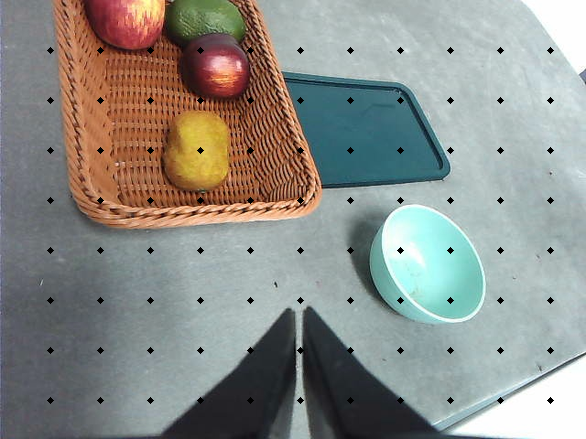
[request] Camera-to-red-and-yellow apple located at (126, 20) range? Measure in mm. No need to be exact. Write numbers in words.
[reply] three hundred seventy-three millimetres
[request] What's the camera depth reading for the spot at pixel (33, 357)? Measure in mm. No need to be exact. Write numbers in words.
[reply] two hundred seventy-four millimetres
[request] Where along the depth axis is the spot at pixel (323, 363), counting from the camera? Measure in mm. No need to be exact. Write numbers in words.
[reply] eighty-eight millimetres
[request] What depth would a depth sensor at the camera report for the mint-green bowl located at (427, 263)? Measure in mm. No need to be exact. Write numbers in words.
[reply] four hundred fifty-eight millimetres
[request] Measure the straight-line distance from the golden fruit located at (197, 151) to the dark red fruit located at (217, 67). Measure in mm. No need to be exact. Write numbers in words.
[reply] one hundred three millimetres
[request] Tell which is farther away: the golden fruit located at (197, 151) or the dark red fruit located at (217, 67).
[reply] the dark red fruit
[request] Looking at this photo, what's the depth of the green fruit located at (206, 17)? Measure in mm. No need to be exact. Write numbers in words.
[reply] four hundred fifteen millimetres
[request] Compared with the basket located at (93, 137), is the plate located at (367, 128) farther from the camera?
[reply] yes
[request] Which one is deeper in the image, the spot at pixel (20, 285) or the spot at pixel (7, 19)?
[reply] the spot at pixel (7, 19)
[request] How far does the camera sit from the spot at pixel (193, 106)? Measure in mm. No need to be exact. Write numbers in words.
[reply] four hundred twenty millimetres
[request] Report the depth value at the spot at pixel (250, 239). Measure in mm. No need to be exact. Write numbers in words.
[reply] three hundred eighty-seven millimetres
